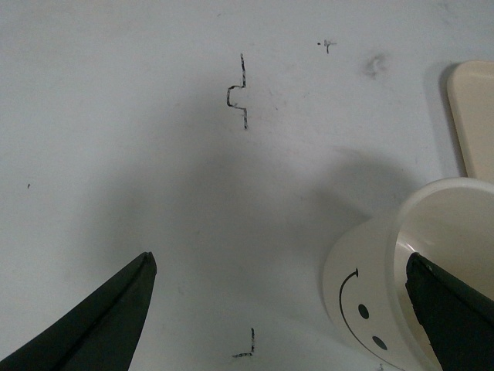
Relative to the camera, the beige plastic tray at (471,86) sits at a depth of 27.4 cm.
